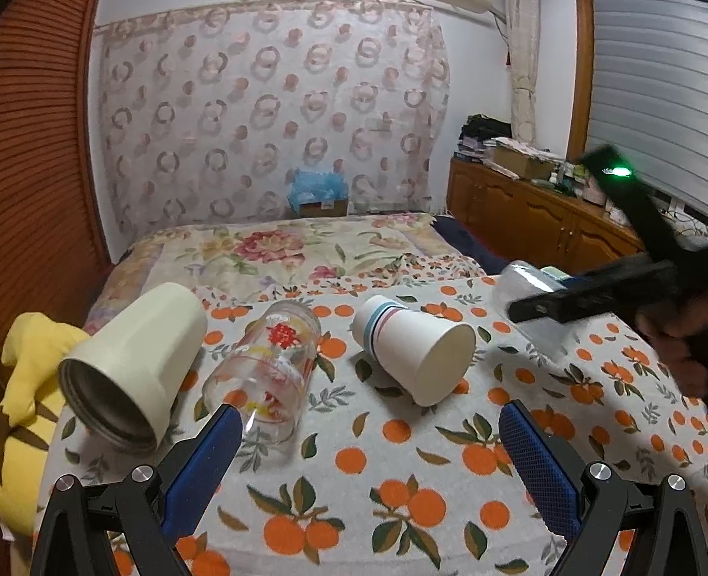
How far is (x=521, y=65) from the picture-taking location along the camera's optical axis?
156.3cm

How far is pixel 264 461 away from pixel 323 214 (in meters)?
1.800

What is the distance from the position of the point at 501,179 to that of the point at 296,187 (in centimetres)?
129.1

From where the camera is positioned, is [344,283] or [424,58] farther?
[424,58]

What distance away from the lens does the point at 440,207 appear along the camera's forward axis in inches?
92.44

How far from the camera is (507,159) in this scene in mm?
1660

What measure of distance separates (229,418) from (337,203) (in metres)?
1.961

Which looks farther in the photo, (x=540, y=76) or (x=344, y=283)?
(x=540, y=76)

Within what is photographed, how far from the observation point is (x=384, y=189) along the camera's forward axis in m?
2.148

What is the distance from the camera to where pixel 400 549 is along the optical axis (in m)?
0.136

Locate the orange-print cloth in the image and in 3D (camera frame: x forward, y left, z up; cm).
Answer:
(397, 507), at (16.1, -2.6, -13.4)

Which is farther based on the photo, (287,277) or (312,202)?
(312,202)

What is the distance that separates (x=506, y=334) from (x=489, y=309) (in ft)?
0.162

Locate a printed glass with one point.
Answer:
(268, 367)

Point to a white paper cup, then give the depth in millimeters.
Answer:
(418, 349), 209 millimeters

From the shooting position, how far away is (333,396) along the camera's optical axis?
0.242 meters

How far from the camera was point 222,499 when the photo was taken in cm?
15.8

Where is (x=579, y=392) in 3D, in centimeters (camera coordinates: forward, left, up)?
(23.7, -21.6, -9.6)

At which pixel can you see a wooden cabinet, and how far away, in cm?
(537, 217), 146.9 cm

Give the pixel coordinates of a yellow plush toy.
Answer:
(19, 409)

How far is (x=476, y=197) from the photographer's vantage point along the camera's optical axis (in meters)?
1.987

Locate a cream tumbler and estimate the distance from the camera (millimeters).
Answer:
[138,362], 166 millimeters

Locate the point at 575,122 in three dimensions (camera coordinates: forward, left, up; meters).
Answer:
(1.434, -1.343, 1.076)
